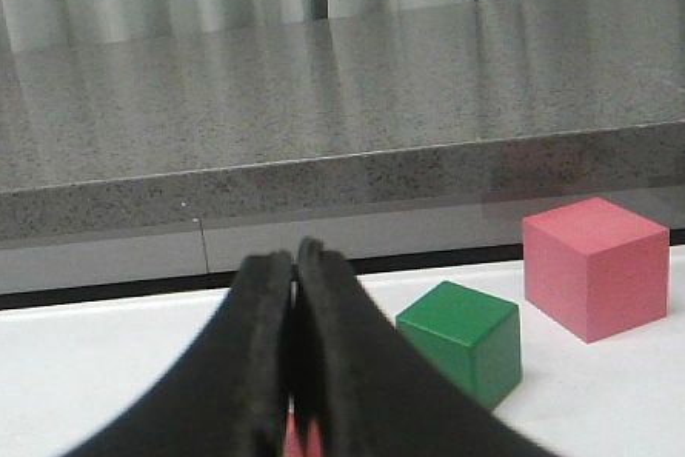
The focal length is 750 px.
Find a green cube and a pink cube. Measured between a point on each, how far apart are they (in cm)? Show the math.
Green cube: pixel (467, 330), depth ~ 40.3 cm
Pink cube: pixel (596, 260), depth ~ 44.6 cm
Difference in the image plane ~ 9.0 cm
Depth difference = 44.6 - 40.3 = 4.3 cm
Straight-line distance = sqrt(difference in the image plane**2 + depth difference**2) = sqrt(9.0**2 + 4.3**2) = 10.0 cm
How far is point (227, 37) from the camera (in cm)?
109.0
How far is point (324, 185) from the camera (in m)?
0.548
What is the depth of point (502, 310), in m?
0.415
